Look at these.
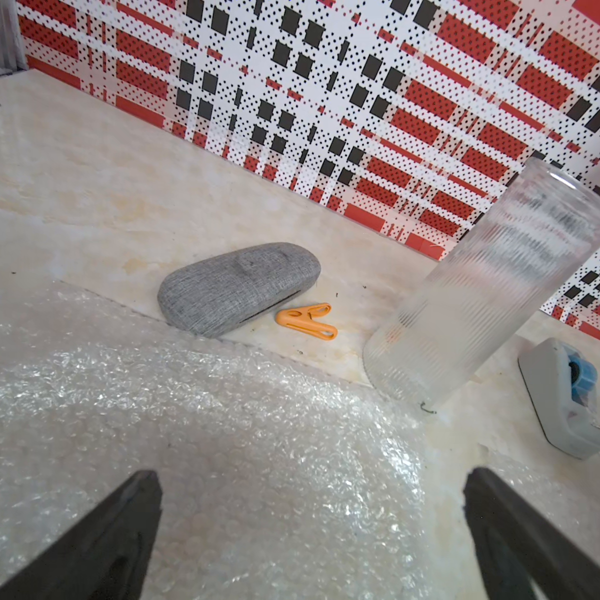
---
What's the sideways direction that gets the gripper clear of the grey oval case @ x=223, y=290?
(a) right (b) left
(a) right

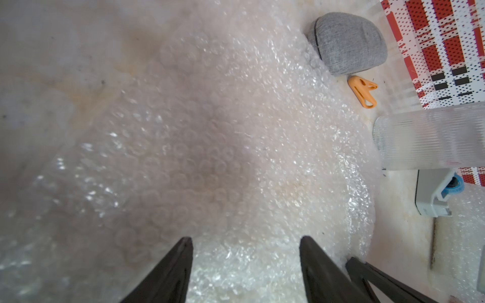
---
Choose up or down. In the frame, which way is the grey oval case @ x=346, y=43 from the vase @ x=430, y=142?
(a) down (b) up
(b) up

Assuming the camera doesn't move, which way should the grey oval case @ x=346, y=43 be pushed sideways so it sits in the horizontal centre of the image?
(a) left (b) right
(a) left

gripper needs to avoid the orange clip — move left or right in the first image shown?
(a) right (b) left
(a) right

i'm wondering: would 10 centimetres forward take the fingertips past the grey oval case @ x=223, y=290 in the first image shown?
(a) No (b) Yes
(a) No

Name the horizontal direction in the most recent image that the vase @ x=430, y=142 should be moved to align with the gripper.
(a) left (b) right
(a) left

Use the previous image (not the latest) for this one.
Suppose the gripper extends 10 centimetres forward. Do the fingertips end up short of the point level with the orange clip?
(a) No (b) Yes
(b) Yes

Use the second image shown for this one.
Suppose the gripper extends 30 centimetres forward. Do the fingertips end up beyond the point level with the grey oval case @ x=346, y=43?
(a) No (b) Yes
(b) Yes

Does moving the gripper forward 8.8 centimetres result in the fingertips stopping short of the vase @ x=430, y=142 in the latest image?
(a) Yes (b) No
(a) Yes

